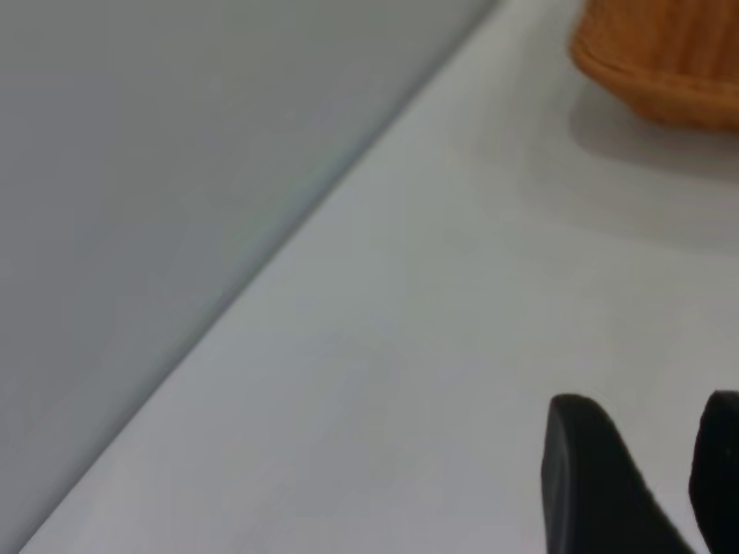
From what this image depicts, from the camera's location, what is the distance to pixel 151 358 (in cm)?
57.9

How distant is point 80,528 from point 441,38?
501mm

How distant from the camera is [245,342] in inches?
22.19

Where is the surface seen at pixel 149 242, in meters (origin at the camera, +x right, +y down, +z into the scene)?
(-0.168, -0.031, 0.524)

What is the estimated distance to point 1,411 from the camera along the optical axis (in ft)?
1.656

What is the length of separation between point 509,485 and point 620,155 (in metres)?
0.251

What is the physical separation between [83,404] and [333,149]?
28.8 cm

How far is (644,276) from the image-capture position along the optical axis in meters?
0.471

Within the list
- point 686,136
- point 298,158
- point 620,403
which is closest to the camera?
point 620,403

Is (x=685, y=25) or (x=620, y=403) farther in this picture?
(x=685, y=25)

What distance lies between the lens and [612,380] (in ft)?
1.468

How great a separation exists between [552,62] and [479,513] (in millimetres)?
359

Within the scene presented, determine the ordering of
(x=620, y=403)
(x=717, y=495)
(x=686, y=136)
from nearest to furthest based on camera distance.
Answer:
(x=717, y=495)
(x=620, y=403)
(x=686, y=136)

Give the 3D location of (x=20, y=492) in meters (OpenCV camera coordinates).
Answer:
(-0.275, 0.160, 0.551)

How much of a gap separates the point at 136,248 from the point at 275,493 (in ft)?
0.665

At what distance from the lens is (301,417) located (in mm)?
515

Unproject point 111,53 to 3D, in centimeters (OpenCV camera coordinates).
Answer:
(-16.3, -14.2, 43.7)

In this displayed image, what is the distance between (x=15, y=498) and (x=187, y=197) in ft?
0.882

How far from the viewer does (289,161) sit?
57.9cm

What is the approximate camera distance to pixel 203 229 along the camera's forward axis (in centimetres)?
55.3

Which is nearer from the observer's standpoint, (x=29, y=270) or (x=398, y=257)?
(x=29, y=270)

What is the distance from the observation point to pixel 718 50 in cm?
53.1

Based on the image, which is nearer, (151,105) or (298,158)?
(151,105)
